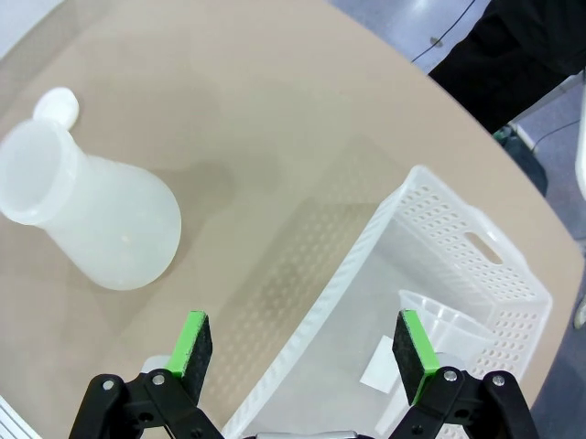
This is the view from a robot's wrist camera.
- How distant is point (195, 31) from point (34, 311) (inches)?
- 13.1 in or so.
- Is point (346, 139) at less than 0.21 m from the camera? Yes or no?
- No.
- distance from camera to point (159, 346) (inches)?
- Its depth is about 10.3 in.
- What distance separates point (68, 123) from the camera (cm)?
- 26.6 cm from the camera.
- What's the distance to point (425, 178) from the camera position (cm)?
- 25.2 cm or so.
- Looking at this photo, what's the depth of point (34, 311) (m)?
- Roughly 0.241 m.
